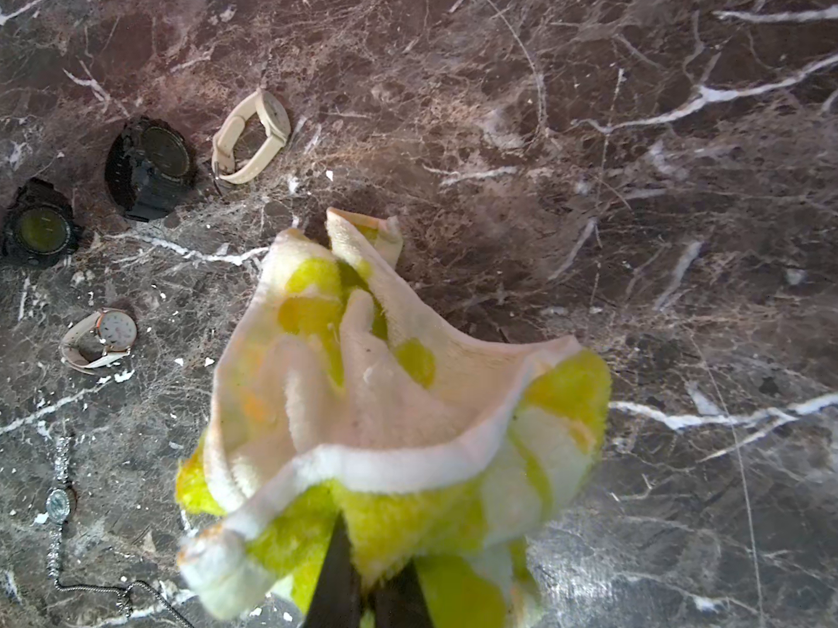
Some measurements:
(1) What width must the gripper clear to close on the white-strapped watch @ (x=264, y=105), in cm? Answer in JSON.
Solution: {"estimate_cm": 4.9}
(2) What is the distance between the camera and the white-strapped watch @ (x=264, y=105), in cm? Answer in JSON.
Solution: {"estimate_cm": 27.8}
